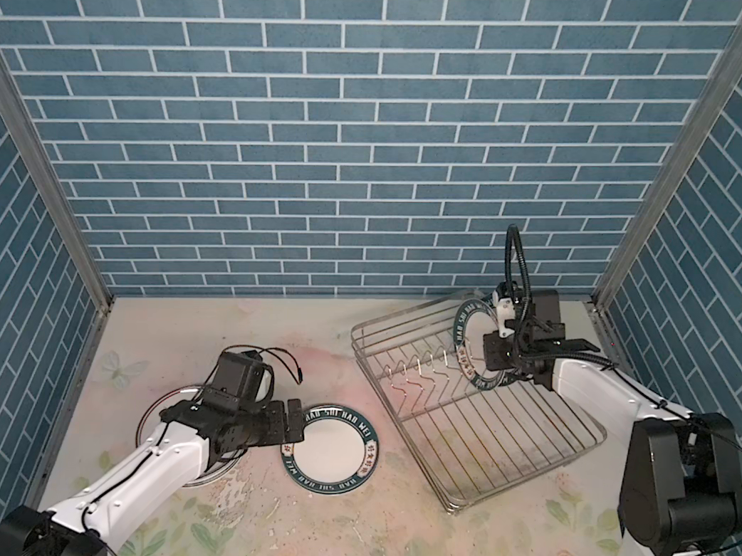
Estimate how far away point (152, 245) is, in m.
1.160
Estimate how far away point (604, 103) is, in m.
0.922
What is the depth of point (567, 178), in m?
1.034
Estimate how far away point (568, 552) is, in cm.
86.8
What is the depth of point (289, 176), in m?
1.023
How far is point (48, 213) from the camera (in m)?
1.046
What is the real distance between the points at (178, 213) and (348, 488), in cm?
65.6
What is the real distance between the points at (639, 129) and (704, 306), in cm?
34.2
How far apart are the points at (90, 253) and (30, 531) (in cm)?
86.2
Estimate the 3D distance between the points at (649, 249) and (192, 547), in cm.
107.7
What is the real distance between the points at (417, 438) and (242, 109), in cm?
67.5
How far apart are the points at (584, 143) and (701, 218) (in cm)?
24.7
